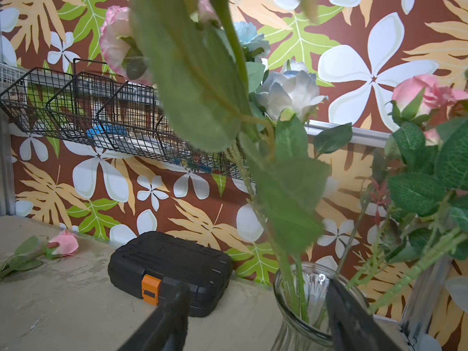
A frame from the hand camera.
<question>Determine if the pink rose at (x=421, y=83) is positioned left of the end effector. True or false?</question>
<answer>False</answer>
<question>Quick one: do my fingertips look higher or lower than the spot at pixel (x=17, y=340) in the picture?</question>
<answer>Higher</answer>
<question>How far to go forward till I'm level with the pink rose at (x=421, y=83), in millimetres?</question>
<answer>200 mm</answer>
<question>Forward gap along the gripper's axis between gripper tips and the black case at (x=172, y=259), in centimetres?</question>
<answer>25.1 cm</answer>
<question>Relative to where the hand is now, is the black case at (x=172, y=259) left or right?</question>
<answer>Left</answer>
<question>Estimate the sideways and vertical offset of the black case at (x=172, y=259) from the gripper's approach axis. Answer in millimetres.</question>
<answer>187 mm left, then 257 mm down</answer>
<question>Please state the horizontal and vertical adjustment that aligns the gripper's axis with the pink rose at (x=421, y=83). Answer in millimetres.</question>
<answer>195 mm right, then 75 mm up</answer>
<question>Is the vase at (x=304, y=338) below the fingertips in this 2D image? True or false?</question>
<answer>True</answer>
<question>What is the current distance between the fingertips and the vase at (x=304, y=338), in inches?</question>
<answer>5.2 in</answer>
